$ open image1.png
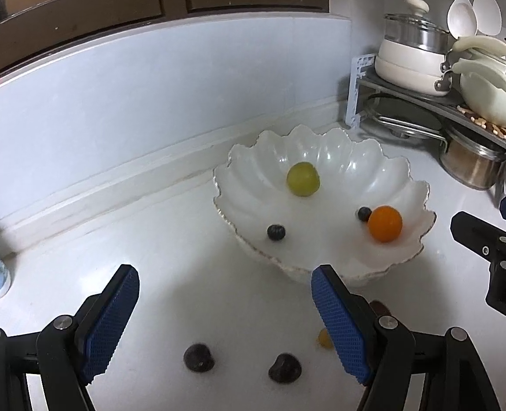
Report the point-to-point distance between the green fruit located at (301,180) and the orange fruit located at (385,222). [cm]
12.8
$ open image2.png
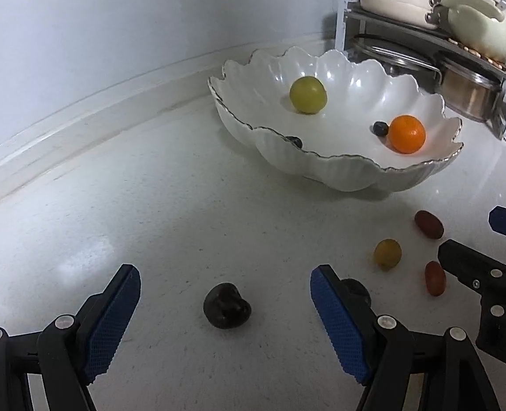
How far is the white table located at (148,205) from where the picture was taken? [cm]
23.3
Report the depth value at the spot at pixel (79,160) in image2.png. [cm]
28.5
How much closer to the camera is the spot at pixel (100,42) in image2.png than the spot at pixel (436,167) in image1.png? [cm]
21.7
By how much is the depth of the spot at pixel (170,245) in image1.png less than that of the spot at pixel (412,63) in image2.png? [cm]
6.7
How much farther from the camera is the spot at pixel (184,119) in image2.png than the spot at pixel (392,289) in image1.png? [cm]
6.5
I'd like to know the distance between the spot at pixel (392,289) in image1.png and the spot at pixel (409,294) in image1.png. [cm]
2.2
